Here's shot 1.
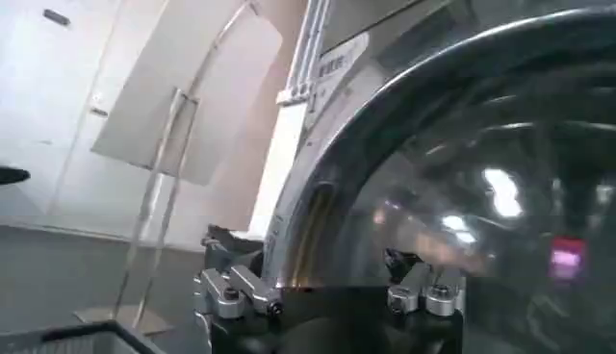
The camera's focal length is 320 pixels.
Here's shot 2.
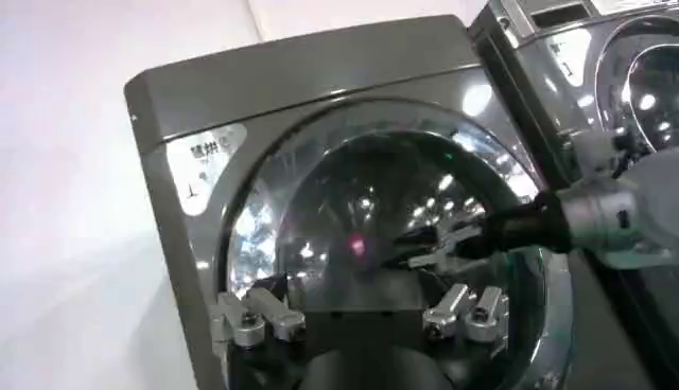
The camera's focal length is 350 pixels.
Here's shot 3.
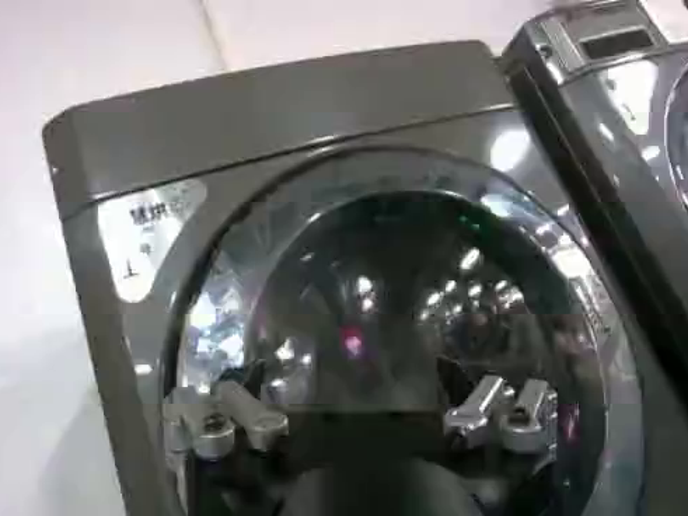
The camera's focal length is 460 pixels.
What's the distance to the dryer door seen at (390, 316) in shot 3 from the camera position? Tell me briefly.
Looks like 57 cm.
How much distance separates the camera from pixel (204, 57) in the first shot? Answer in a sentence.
It's about 142 cm away.
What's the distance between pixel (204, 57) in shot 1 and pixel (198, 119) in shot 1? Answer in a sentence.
I get 28 cm.
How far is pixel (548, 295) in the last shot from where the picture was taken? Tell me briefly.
About 61 cm from the camera.
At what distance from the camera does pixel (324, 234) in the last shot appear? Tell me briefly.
Approximately 55 cm.
